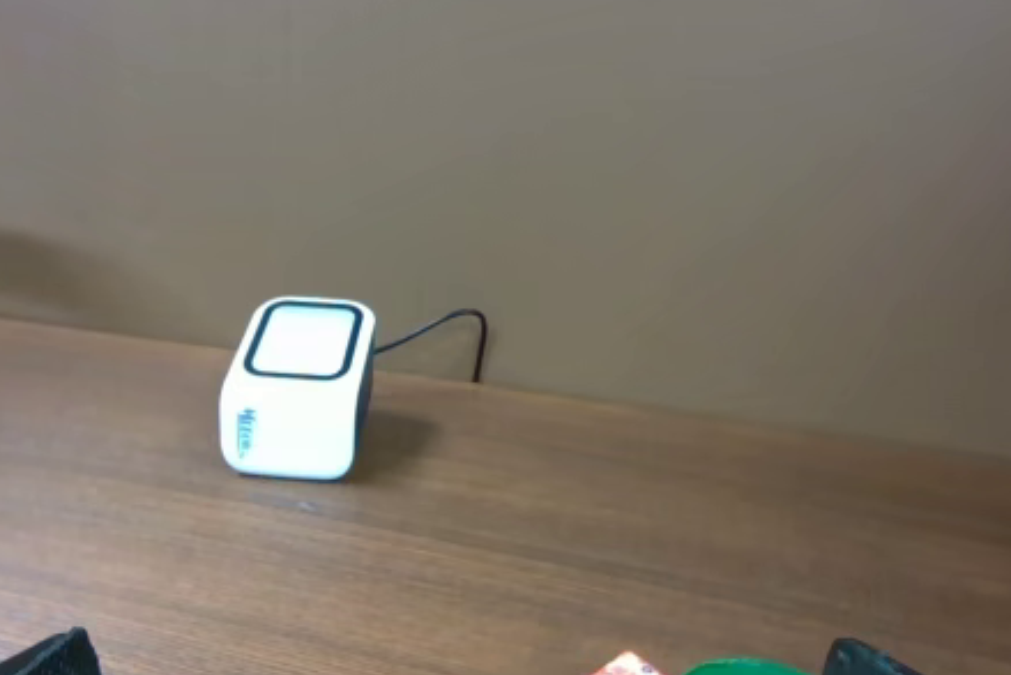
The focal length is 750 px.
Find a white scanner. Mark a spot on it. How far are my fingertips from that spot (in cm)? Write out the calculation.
Where the fingertips would meet: pixel (456, 673), depth ≈ 9.5 cm
White scanner: pixel (298, 381), depth ≈ 47.9 cm
Ahead = object depth - fingertip depth = 47.9 - 9.5 = 38.4 cm
Right of the fingertips ≈ -10.2 cm
Down from the fingertips ≈ -4.6 cm
Straight-line distance = √(ahead² + right² + down²) = √(38.4² + (-10.2)² + (-4.6)²) = 40.0 cm
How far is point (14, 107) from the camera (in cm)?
64.7
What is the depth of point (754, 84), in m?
0.509
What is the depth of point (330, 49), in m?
0.565
